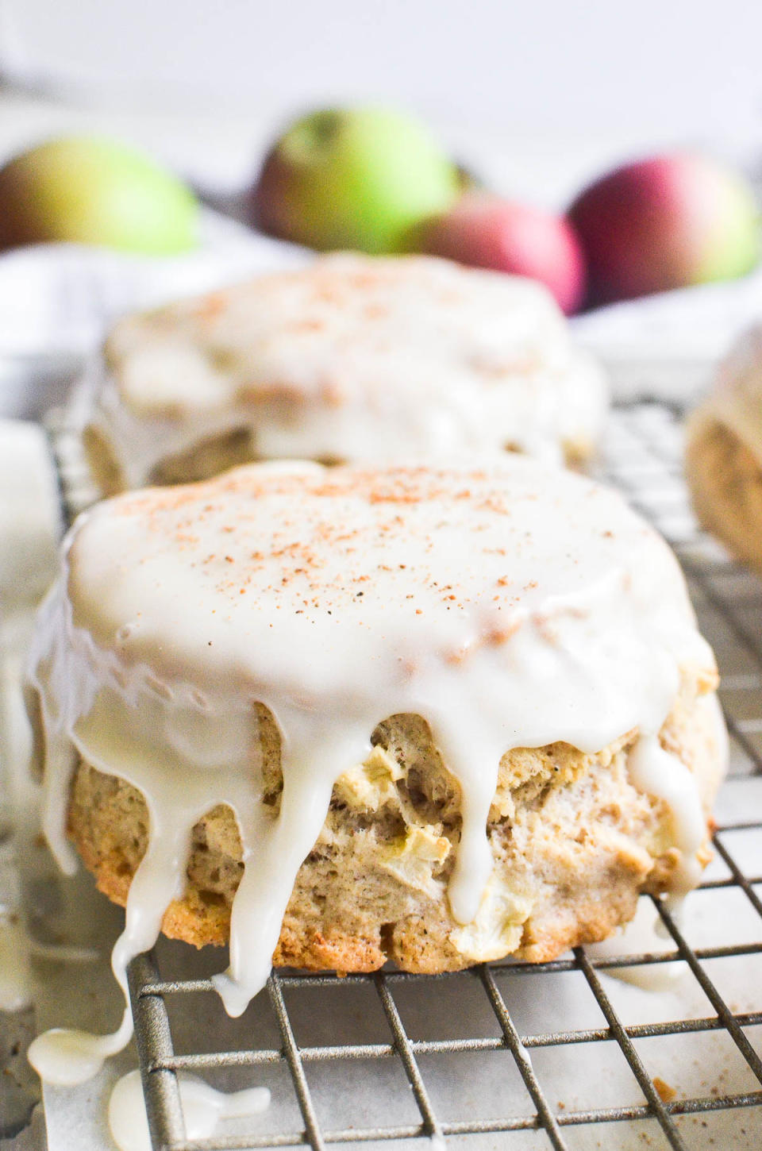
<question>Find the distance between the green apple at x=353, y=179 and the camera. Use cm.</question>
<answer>62.6</answer>
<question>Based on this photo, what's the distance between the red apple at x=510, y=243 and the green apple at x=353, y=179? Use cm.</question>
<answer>6.5</answer>
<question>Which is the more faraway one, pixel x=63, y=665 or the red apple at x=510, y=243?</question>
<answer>red apple at x=510, y=243</answer>
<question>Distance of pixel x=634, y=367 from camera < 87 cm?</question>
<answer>yes</answer>
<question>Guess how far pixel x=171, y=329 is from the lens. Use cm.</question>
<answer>46.5</answer>
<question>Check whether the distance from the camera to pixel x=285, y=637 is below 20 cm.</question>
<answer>no</answer>
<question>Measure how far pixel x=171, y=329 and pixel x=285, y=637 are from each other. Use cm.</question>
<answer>14.6</answer>
